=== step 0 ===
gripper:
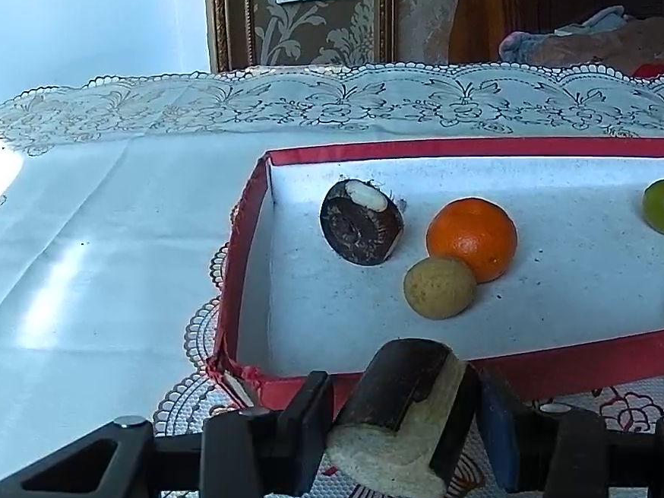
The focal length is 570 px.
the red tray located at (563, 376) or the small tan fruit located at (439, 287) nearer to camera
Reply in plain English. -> It looks like the red tray is nearer.
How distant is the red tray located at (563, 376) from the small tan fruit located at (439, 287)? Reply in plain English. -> Estimated: 6.7 cm.
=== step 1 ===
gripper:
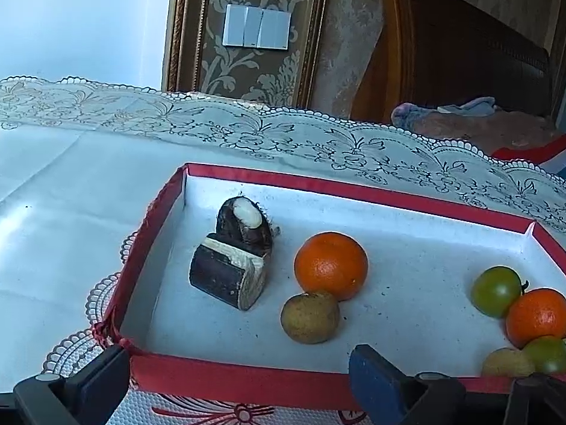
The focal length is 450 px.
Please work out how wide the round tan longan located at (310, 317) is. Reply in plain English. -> Best guess: 3.1 cm.
